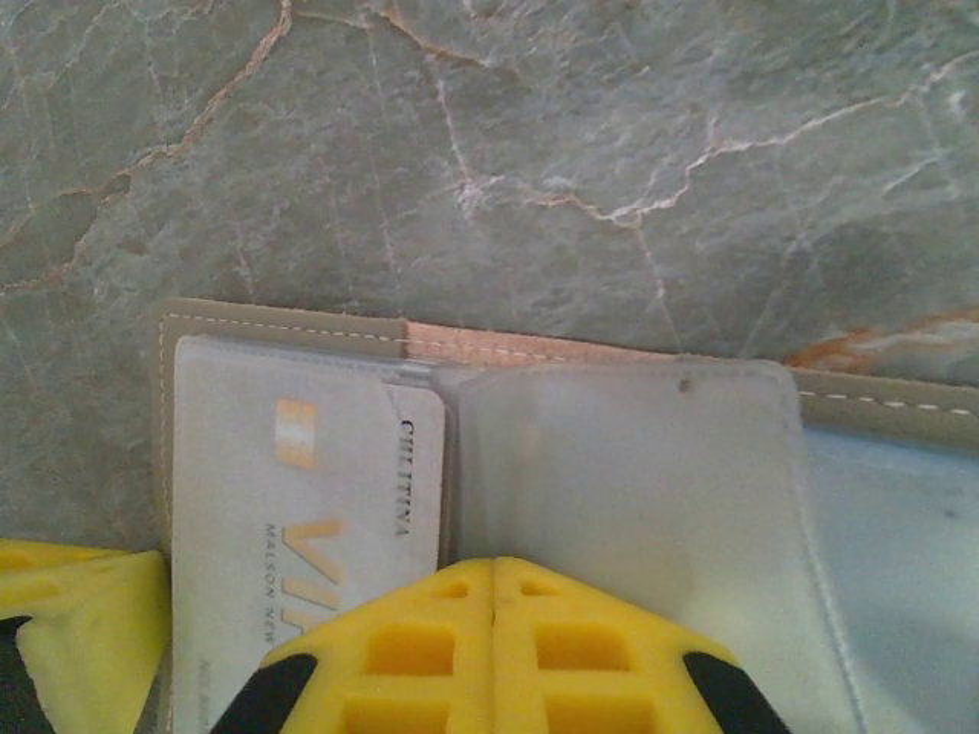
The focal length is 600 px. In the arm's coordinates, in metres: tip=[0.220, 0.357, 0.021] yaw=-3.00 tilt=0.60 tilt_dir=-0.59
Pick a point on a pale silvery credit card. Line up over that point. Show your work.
Pale silvery credit card: pixel (308, 457)
Going straight down, the gripper lands at: (510, 575)
Error right in the picture ~ -0.030 m
Error up in the picture ~ 0.019 m
Picture right, in the arm's axes = (cos(yaw), sin(yaw)) = (cos(-3.00), sin(-3.00)) = (-0.990, -0.141)
Picture up, in the arm's axes = (-sin(yaw), cos(yaw)) = (0.141, -0.990)
Move = error right * picture right + error up * picture up = -0.030 * (-0.990, -0.141) + 0.019 * (0.141, -0.990) = (0.032, -0.015) m
Goal = tip + move = (0.220, 0.357) + (0.032, -0.015) = (0.252, 0.342) m
Distance to move = sqrt(0.032**2 + (-0.015)**2) = 0.035 m
Lined up already (within 0.02 m)? 0.035 >= 0.02, so no
